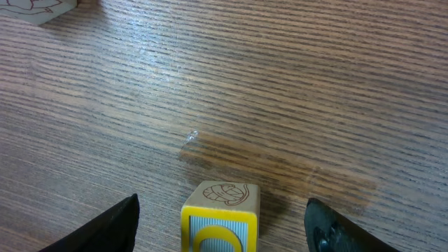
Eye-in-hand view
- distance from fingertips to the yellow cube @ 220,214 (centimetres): 1.3
